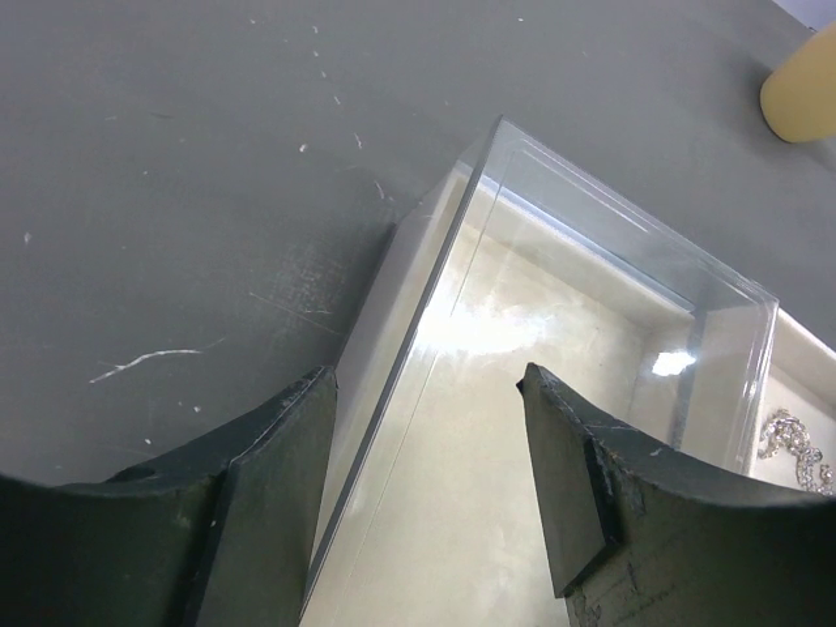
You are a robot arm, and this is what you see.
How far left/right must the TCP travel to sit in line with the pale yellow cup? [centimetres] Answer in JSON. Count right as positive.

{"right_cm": 27.2}

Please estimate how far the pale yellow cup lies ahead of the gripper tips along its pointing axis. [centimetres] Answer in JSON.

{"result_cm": 28.5}

